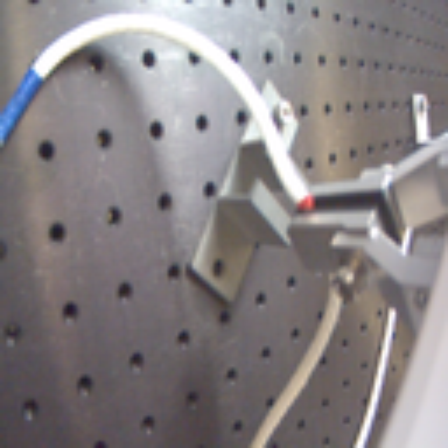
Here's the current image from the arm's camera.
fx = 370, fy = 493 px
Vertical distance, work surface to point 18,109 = 0 mm.
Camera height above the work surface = 145 mm.
